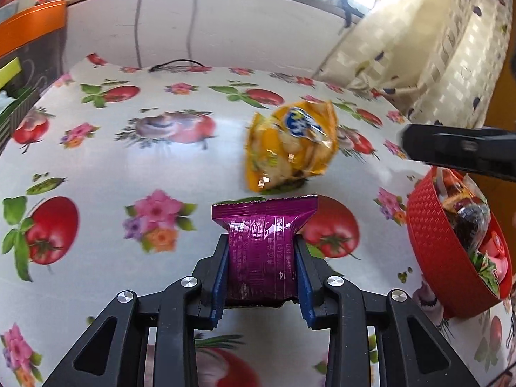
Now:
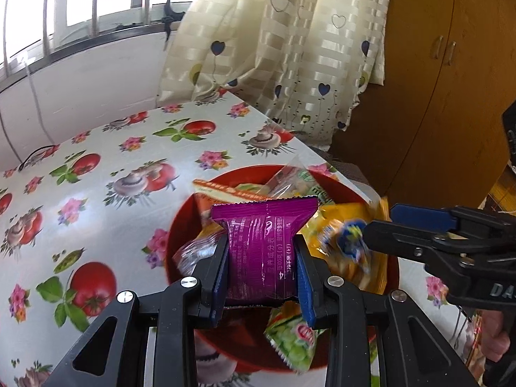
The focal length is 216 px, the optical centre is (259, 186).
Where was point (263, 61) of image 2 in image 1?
[423, 85]
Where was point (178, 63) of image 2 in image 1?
[350, 51]
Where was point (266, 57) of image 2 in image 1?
[426, 83]
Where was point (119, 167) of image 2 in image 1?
hidden
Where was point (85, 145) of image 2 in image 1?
[252, 80]
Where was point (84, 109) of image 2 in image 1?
[244, 48]
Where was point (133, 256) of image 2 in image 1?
[367, 203]
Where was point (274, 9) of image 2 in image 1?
[443, 49]
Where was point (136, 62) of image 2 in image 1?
[312, 31]
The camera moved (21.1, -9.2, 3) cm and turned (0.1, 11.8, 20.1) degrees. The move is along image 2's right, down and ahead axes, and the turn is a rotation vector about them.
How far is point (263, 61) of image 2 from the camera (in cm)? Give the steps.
Match in image 1: (423, 85)
Lens distortion: too large to triangulate
Depth by eye ≈ 42.3 cm
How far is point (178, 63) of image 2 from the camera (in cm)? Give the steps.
Match in image 1: (350, 51)
Lens distortion: too large to triangulate
Depth by eye ≈ 44.6 cm
